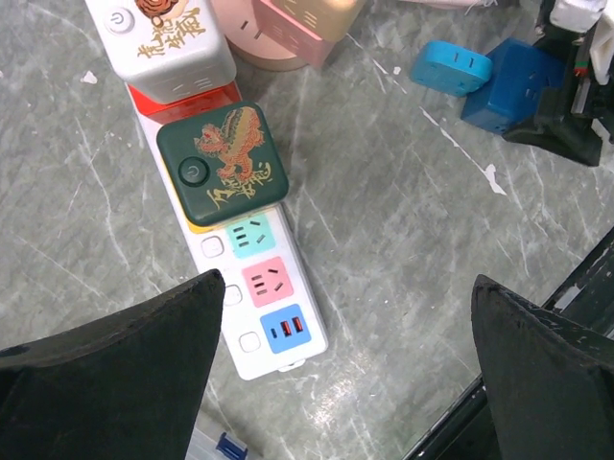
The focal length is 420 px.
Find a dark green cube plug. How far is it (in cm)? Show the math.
Location: (217, 146)
Endpoints: (204, 112), (242, 214)
Apparent span = √((242 - 204)² + (214 - 112)²) = 109 px
Actual span ≈ 5.6 cm
Depth = focal length · actual span / apparent span = 420 · 5.6 / 109 = 21.6 cm
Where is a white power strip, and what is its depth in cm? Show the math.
Location: (273, 331)
Endpoints: (190, 250), (283, 213)
Apparent span = √((283 - 190)² + (250 - 213)²) = 100 px
Actual span ≈ 7.9 cm
Depth = focal length · actual span / apparent span = 420 · 7.9 / 100 = 33.2 cm
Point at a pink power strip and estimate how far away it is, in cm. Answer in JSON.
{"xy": [279, 26], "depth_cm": 28.6}
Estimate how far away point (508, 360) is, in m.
0.109
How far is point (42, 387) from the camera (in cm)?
6.4
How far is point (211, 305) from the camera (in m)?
0.134
